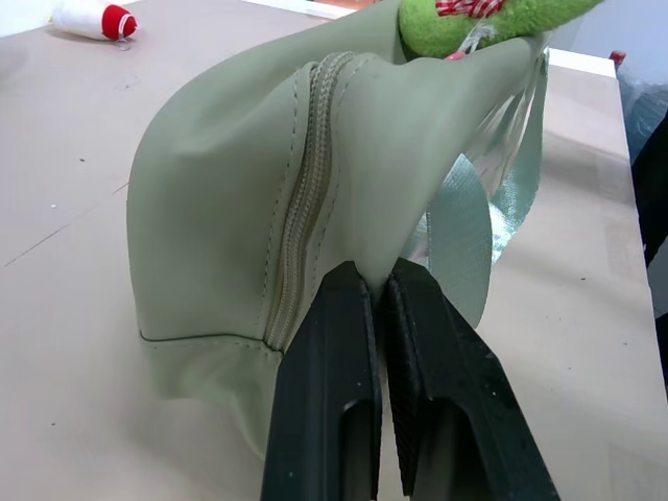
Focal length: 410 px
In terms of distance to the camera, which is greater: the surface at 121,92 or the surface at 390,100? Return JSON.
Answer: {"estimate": "surface at 121,92"}
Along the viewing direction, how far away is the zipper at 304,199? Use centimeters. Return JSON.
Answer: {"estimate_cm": 10.7}
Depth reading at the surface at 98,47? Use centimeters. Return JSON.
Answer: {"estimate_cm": 51.7}
